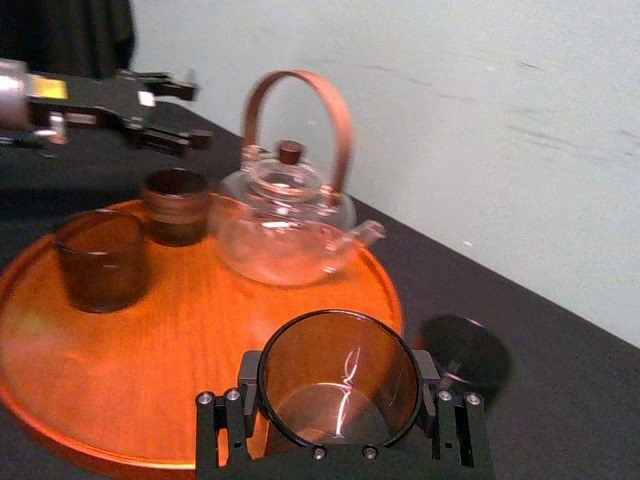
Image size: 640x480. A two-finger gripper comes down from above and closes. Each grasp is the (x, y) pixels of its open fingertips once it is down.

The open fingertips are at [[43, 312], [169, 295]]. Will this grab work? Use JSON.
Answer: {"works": false, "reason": "misses"}

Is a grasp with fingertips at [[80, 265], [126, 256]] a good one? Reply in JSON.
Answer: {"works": false, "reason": "too_narrow"}

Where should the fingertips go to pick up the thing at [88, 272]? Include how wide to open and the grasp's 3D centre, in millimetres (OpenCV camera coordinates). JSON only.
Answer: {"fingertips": [[40, 269], [160, 253]], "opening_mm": 87, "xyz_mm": [-179, 12, 322]}

